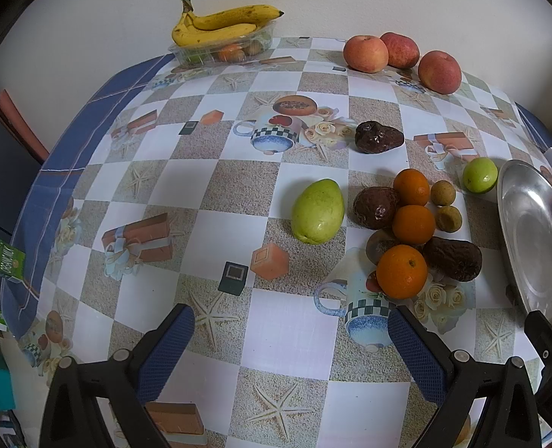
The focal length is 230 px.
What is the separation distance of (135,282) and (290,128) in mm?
223

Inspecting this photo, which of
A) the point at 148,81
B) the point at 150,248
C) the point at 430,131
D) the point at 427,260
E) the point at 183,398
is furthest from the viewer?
the point at 148,81

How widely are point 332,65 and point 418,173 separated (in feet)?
0.844

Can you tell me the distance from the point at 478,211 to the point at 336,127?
184 mm

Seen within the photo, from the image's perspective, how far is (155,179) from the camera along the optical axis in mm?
233

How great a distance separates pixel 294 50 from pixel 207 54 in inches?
6.28

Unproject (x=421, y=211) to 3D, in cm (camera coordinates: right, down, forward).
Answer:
(11.2, -1.1, 15.4)

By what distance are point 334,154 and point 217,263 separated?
0.496ft

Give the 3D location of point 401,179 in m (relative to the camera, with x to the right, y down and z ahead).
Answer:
(0.104, -0.039, 0.172)

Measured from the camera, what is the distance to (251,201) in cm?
20.5

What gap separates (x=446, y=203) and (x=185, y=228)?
0.794 ft

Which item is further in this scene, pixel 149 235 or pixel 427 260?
pixel 149 235

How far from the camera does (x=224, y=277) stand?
177mm

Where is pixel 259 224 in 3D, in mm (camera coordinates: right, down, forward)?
(-14, 0, 195)

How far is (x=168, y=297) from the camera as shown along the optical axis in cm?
17.4

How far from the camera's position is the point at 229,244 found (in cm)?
19.0

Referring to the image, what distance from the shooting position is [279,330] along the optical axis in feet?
0.512

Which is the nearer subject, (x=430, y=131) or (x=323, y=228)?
(x=323, y=228)

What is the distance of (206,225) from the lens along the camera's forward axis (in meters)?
0.200

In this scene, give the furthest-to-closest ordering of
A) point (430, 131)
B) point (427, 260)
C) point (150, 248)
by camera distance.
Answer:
point (430, 131) → point (150, 248) → point (427, 260)

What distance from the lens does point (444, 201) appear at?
172 mm

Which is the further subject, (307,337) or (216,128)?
(216,128)

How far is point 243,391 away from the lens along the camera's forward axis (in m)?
0.137
